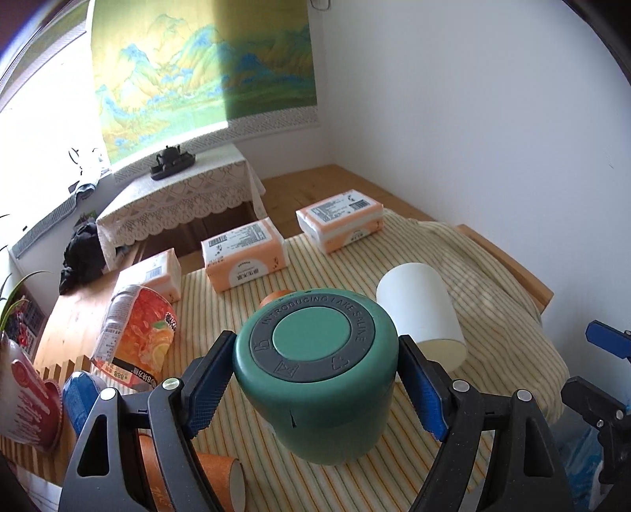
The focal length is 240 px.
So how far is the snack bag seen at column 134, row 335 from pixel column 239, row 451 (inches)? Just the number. 6
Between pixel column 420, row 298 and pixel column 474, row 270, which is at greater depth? pixel column 474, row 270
